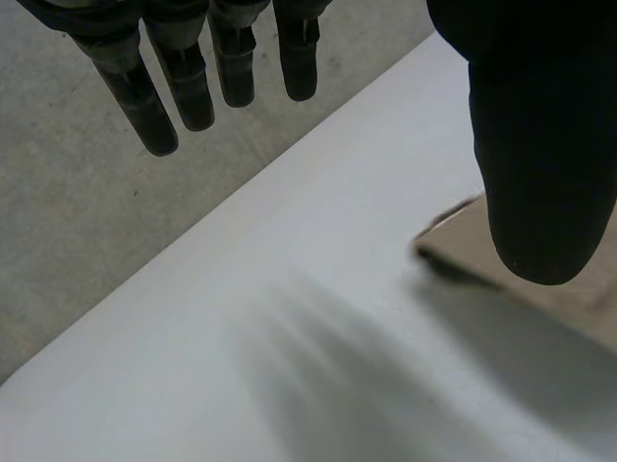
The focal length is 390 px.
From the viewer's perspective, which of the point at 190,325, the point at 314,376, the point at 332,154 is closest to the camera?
the point at 314,376

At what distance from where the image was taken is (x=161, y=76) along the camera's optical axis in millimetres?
578

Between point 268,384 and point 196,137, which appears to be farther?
point 196,137

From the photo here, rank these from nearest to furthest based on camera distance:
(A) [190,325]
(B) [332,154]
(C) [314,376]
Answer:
(C) [314,376], (A) [190,325], (B) [332,154]

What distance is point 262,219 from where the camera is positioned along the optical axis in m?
0.539

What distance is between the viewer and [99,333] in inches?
20.74

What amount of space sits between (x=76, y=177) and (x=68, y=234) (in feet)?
0.289

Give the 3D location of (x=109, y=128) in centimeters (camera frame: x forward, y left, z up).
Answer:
(56.4, 29.3, 15.0)

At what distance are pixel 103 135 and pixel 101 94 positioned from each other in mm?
58

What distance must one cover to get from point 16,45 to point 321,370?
1.809 feet

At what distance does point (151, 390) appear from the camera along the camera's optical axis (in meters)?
0.369

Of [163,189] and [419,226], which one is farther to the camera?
[163,189]

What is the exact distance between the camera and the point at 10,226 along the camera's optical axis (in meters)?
0.534

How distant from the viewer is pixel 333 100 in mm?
733

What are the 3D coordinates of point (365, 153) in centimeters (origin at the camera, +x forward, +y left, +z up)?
(53.3, -7.9, 10.7)

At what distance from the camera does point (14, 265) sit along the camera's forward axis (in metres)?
0.549

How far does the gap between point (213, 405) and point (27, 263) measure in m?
0.422

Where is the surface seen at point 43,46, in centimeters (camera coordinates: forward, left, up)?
(50.3, 34.8, 24.3)

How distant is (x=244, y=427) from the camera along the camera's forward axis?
281 mm

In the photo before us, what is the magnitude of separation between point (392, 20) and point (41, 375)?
83.9 centimetres

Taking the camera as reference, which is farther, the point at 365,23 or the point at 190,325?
the point at 365,23

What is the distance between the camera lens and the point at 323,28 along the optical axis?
2.259 feet

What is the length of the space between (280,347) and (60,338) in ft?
1.458
